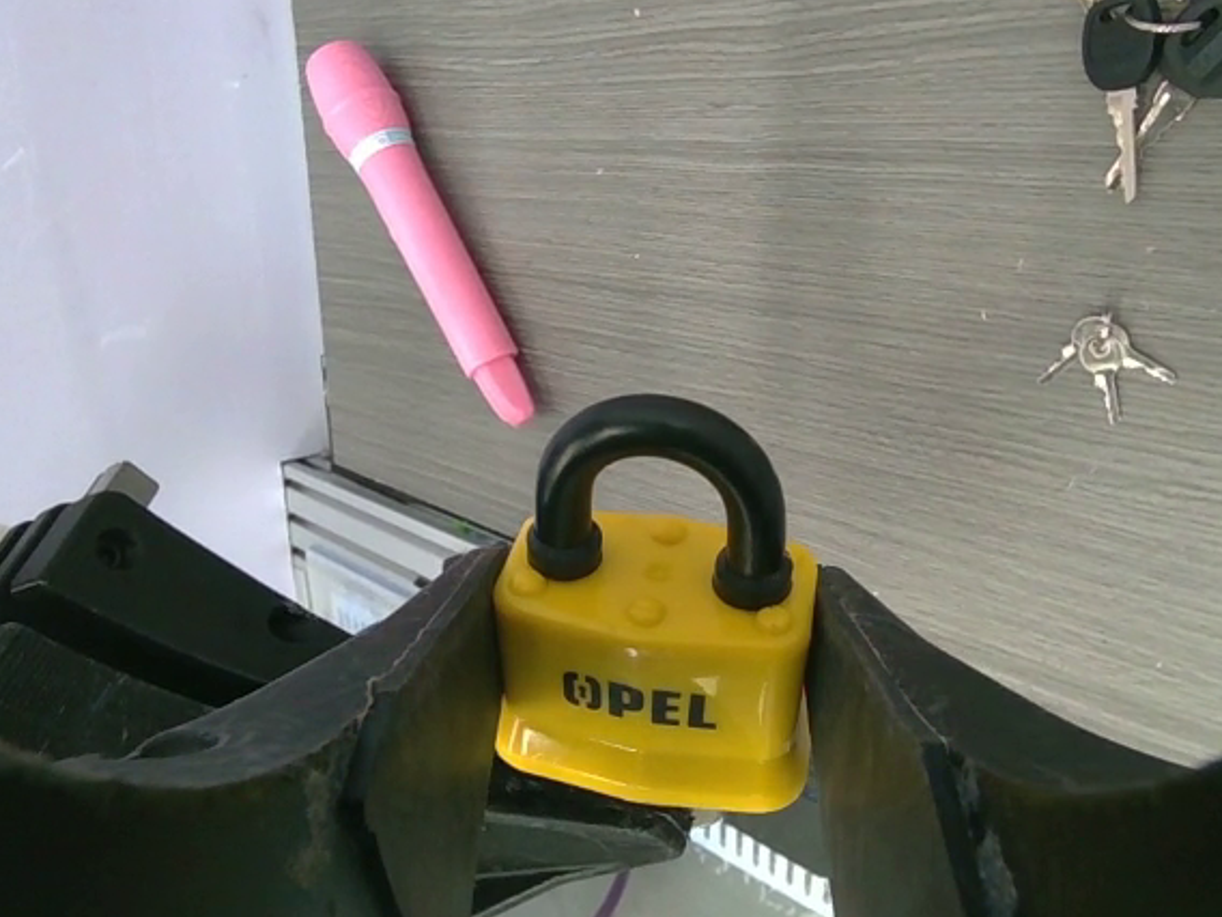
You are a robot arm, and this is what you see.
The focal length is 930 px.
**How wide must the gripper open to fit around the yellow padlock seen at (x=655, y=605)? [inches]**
approximately 1.7 in

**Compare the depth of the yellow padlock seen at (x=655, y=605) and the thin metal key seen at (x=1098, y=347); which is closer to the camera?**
the yellow padlock

